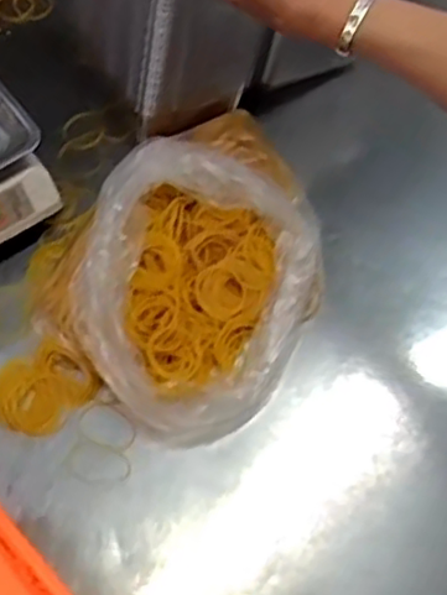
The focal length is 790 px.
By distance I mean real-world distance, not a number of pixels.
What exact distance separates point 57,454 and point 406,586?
29.2 cm

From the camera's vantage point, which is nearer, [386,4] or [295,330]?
[386,4]

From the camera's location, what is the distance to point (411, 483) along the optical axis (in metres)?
0.650

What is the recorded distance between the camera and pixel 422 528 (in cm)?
62.9

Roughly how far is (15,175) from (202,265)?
0.184 metres

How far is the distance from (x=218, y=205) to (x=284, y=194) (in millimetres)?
61

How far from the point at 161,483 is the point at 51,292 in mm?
194

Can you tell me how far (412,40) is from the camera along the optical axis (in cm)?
53.5

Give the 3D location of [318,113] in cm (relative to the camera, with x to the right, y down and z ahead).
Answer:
(10.2, -19.8, 84.9)

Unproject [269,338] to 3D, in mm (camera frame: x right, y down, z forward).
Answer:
(39, 34, 675)

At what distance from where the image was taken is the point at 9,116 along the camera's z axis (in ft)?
2.237

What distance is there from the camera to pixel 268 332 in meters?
0.675

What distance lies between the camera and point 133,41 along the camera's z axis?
0.686m

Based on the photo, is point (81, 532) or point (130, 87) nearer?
point (81, 532)

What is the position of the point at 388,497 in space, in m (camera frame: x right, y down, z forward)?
(0.132, 0.161, 0.646)

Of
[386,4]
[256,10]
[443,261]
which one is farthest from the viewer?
[443,261]

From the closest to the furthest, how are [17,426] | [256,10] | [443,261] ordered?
[256,10] < [17,426] < [443,261]

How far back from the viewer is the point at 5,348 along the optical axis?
696mm

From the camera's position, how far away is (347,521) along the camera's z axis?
63.4 cm

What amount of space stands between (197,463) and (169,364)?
0.280ft

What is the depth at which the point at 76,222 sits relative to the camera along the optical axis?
30.42 inches

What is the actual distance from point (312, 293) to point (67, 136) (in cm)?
32.2

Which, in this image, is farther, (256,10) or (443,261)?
(443,261)
